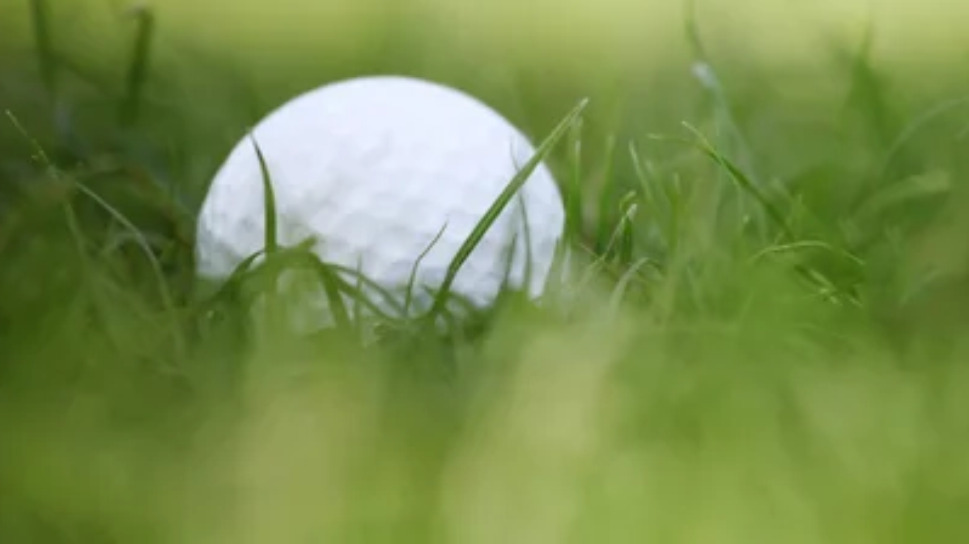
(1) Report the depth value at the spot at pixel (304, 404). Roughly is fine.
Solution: 23 cm
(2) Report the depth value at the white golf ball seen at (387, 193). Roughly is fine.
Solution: 28 cm
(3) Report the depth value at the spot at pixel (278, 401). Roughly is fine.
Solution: 23 cm
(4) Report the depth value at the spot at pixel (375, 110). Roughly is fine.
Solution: 29 cm
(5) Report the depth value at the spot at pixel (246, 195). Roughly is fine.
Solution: 28 cm
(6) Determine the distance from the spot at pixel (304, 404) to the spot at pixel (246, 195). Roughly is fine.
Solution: 5 cm
